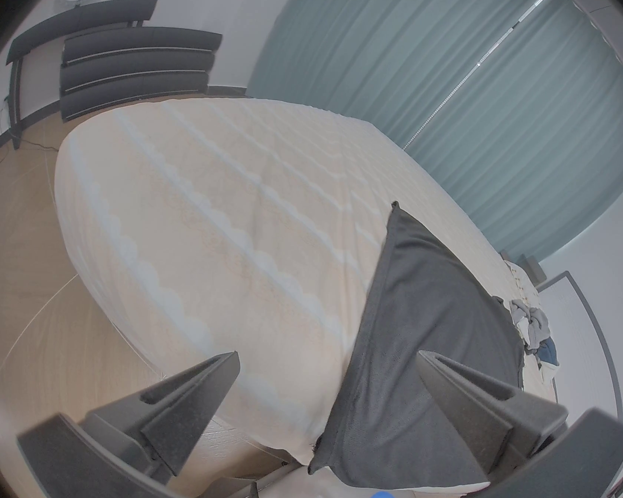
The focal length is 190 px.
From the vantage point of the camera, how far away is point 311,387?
0.121 meters

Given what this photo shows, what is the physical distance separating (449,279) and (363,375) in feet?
0.938

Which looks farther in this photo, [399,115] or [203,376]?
[399,115]

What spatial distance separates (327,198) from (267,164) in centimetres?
9.7

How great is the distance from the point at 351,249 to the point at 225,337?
16.5 centimetres

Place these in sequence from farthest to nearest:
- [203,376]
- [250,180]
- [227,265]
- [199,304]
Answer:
1. [250,180]
2. [227,265]
3. [199,304]
4. [203,376]

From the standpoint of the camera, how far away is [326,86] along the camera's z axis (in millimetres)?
1352

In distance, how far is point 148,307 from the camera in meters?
0.109

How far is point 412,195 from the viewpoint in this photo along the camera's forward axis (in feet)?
1.718

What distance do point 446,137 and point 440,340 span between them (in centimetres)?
157.5

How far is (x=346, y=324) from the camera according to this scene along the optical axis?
0.165 meters

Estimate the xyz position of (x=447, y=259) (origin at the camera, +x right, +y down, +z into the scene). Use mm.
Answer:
(293, 19, 360)

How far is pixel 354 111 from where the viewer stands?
136.6 cm

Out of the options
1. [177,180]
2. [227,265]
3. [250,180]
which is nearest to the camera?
[227,265]

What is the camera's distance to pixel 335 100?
54.55 inches

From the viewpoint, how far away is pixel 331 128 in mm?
549

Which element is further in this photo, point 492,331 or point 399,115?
point 399,115

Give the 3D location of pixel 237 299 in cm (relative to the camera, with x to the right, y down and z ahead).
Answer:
(-5.5, 3.7, 13.5)

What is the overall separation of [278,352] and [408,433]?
0.143m

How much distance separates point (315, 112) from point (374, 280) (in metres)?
0.638

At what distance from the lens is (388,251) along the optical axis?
26.1cm

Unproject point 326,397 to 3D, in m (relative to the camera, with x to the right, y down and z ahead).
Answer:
(0.010, 0.112, 0.120)
